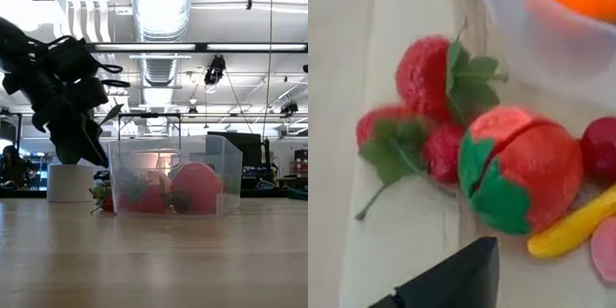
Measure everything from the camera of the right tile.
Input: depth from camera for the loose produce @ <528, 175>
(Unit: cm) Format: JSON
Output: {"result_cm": 14.6}
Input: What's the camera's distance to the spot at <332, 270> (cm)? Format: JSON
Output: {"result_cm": 18.6}
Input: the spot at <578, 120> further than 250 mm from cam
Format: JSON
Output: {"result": false}
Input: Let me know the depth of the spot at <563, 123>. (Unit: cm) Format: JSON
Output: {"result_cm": 19.2}
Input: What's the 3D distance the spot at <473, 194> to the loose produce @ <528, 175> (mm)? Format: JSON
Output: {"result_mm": 22}
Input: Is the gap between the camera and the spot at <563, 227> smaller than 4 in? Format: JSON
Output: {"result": false}
